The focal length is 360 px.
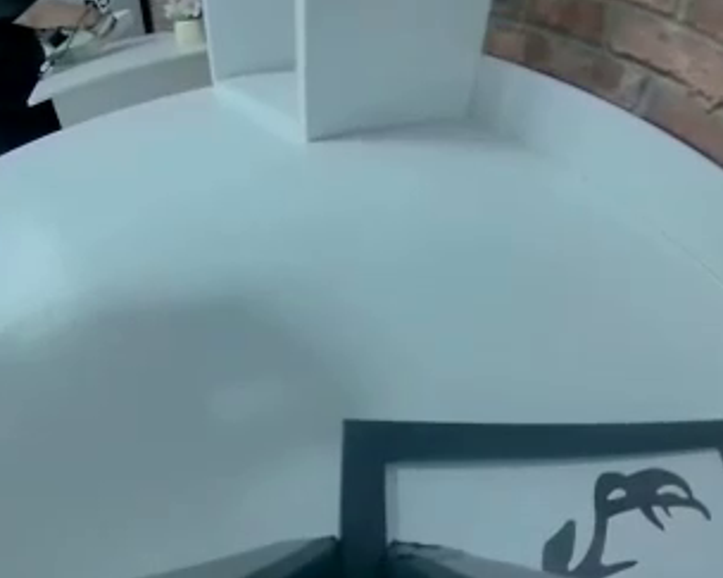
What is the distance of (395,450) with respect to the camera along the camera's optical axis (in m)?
0.127

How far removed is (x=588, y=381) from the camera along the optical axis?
0.517 feet

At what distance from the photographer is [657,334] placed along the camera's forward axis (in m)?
0.187

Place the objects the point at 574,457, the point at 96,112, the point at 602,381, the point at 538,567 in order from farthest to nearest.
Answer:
the point at 96,112, the point at 602,381, the point at 574,457, the point at 538,567

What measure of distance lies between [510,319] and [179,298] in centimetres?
17.8

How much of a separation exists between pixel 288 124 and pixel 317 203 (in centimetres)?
14.2

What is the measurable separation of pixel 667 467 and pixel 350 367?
0.508 feet

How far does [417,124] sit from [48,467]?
429 millimetres

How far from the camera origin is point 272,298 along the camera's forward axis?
184 millimetres

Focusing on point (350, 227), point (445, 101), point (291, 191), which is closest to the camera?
point (350, 227)

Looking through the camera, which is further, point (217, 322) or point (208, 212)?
point (208, 212)

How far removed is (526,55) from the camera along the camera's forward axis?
0.426 m

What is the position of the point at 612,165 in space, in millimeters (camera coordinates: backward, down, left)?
(-316, -132, -245)

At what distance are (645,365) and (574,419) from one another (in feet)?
0.236

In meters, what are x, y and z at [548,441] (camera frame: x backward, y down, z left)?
(-0.130, 0.061, -0.079)

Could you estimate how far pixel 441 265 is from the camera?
0.213 m

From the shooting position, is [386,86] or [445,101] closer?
[386,86]

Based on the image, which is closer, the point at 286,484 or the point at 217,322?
the point at 286,484

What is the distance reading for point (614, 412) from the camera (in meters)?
0.144

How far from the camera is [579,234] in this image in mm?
259

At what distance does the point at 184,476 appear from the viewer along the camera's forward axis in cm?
11.4

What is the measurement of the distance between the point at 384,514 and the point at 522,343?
10.9 cm

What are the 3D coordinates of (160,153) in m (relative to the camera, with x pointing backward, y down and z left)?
(-0.322, -0.138, 0.192)
